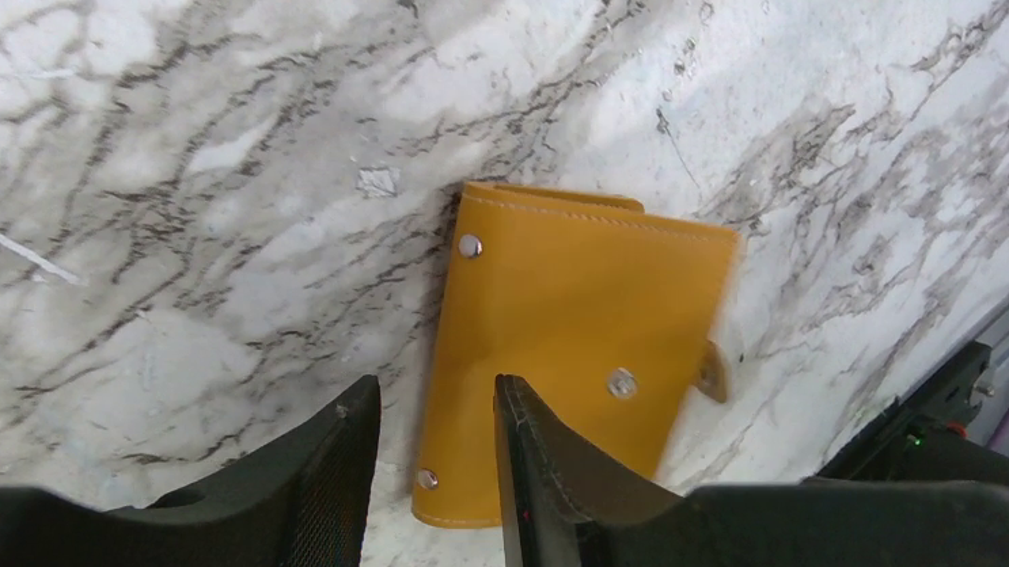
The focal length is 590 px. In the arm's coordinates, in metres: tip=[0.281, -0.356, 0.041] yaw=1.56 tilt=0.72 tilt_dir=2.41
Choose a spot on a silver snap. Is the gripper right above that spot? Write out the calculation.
Silver snap: at (622, 381)
Spot straight below the gripper: (394, 350)
Gap right in the image: about 0.050 m
Gap up in the image: about -0.005 m
Image right, in the arm's axes = (cos(yaw), sin(yaw)) = (cos(1.56), sin(1.56)) = (0.011, 1.000)
Image up, in the arm's axes = (-sin(yaw), cos(yaw)) = (-1.000, 0.011)
Move = gap right * image right + gap up * image up = 0.050 * (0.011, 1.000) + (-0.005) * (-1.000, 0.011) = (0.006, 0.050) m
New position = tip + move = (0.281, -0.356) + (0.006, 0.050) = (0.287, -0.306) m
Distance to move = sqrt(0.006^2 + 0.050^2) = 0.050 m
Lined up (within 0.02 m)? 0.050 >= 0.02, so no
